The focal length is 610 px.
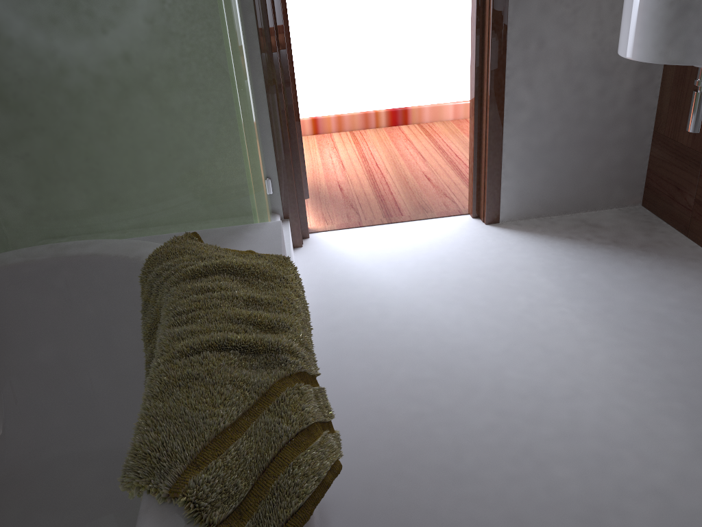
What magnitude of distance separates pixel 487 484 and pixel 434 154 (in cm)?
225

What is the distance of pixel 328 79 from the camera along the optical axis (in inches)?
145

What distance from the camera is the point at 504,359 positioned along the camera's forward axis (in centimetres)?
170

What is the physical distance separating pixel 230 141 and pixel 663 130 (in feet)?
5.64

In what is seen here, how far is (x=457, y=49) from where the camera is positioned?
370cm

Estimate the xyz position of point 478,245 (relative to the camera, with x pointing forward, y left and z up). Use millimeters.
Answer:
(2326, -486, 69)

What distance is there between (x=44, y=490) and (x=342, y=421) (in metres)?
0.68

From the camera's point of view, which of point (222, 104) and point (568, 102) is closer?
point (222, 104)

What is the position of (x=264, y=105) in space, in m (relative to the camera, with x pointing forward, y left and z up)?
(2.16, 0.31, 0.56)

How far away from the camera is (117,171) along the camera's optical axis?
57.3 inches

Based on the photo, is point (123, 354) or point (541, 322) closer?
point (123, 354)

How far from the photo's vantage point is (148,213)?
1.51m

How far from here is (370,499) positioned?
51.6 inches

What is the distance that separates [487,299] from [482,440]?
0.63 metres

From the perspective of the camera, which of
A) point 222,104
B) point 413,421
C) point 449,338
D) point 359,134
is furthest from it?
point 359,134

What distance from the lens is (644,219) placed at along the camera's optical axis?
95.0 inches

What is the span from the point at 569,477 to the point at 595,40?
159cm

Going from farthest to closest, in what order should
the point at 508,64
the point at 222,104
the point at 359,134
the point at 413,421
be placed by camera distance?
the point at 359,134, the point at 508,64, the point at 413,421, the point at 222,104

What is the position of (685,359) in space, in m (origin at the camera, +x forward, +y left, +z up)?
(1.64, -0.90, -0.26)

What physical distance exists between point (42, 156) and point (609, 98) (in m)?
1.94

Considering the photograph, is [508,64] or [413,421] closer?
[413,421]

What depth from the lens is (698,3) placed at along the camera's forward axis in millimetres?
1547

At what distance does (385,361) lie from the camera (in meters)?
1.73
